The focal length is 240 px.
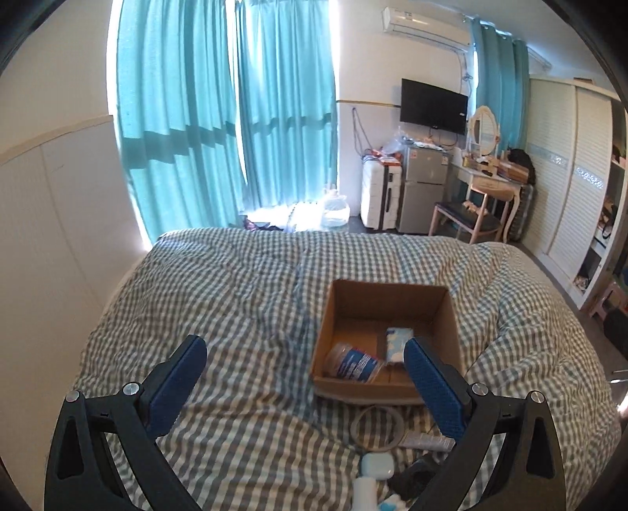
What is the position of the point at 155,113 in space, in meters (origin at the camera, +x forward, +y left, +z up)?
(0.816, 0.716, 0.747)

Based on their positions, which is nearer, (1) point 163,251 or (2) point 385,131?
(1) point 163,251

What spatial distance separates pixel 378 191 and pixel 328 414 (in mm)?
1840

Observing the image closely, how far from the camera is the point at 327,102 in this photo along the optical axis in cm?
187.3

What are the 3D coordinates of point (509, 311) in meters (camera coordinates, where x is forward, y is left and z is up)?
(0.411, -0.484, -0.100)

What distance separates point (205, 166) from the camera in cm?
142.2

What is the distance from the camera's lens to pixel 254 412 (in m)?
0.29

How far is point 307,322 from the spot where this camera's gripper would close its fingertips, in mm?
357

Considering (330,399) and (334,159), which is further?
(334,159)

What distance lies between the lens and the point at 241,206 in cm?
230.6

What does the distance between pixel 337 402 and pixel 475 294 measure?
1.418ft

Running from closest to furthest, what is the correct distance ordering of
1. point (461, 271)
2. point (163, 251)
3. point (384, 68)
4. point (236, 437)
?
1. point (236, 437)
2. point (461, 271)
3. point (163, 251)
4. point (384, 68)

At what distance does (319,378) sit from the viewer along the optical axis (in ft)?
0.97

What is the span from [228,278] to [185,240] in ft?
1.02

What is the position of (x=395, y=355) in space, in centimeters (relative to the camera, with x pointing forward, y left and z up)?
(38.7, -16.0, -15.1)

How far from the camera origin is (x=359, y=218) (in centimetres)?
232.9

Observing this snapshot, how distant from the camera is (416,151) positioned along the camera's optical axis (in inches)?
65.23

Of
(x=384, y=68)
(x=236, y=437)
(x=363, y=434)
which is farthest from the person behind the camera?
(x=384, y=68)

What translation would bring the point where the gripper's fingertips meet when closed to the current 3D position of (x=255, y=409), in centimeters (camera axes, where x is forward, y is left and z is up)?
(16.2, 6.9, -16.1)

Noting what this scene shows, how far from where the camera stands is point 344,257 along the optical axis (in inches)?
24.95

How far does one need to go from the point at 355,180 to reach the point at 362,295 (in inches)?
80.62

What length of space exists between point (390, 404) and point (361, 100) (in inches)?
90.08

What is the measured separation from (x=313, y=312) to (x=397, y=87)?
2.23 m

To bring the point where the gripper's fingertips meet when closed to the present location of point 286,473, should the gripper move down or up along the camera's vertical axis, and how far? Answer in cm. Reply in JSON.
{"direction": "down", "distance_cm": 21.6}

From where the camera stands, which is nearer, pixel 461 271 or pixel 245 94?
pixel 461 271

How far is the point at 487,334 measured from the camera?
1.284 ft

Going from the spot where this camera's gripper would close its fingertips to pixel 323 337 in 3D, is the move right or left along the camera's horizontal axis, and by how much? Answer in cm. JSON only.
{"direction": "right", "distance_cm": 3.0}
